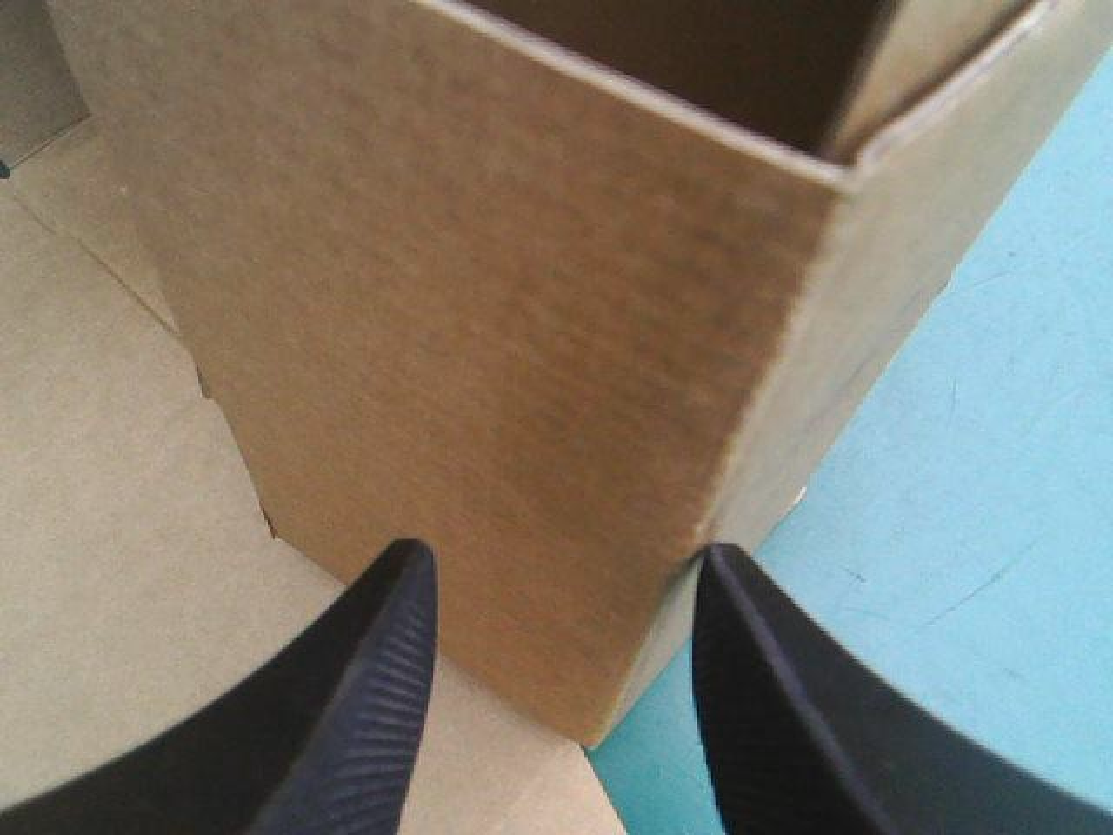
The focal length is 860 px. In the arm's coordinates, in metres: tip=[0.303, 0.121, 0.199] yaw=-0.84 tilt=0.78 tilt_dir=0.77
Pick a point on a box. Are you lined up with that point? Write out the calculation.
Box: pixel (519, 312)
Spot straight below the gripper: (567, 638)
Error right in the picture ≈ -0.005 m
Error up in the picture ≈ 0.027 m
Picture right, in the arm's axes = (cos(yaw), sin(yaw)) = (cos(-0.84), sin(-0.84)) = (0.667, -0.745)
Picture up, in the arm's axes = (-sin(yaw), cos(yaw)) = (0.745, 0.667)
Move = error right × picture right + error up × picture up = -0.005 × (0.667, -0.745) + 0.027 × (0.745, 0.667) = (0.017, 0.022) m
New position = tip + move = (0.303, 0.121) + (0.017, 0.022) = (0.320, 0.143) m
Distance to move = √(0.017² + 0.022²) = 0.028 m
Lined up (within 0.02 m)? 0.028 ≥ 0.02, so no
